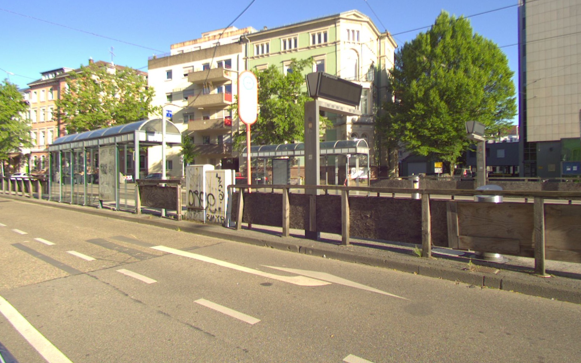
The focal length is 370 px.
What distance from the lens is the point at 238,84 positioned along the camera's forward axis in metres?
8.12

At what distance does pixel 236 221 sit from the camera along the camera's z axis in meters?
8.61

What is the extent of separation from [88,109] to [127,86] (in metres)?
5.23

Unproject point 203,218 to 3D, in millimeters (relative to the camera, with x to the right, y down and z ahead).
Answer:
(-2184, 901, 9286)

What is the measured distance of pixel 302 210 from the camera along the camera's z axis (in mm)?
7201

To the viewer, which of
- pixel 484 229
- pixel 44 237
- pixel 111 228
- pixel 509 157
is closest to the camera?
pixel 484 229

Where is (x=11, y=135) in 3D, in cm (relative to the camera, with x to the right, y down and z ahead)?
(-4033, -639, 5261)

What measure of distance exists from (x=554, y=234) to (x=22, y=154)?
74759mm

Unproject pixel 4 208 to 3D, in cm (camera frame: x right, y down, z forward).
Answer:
(-1205, 110, 1543)

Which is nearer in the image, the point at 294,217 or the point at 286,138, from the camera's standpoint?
the point at 294,217

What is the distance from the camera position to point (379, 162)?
4032cm

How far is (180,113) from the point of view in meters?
44.6

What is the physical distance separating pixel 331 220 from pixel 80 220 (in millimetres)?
8551

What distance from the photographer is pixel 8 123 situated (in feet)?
176

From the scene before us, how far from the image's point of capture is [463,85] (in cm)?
2748

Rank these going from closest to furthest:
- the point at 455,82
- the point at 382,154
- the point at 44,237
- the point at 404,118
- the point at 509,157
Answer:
the point at 44,237 → the point at 455,82 → the point at 404,118 → the point at 382,154 → the point at 509,157

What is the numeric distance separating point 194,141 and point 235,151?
612cm

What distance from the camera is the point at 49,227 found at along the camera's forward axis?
32.2ft

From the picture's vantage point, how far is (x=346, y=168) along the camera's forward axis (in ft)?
66.2

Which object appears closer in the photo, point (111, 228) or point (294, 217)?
point (294, 217)

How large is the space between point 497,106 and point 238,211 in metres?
29.3

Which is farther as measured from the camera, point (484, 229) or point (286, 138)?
point (286, 138)

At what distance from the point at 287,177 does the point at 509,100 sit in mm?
22143
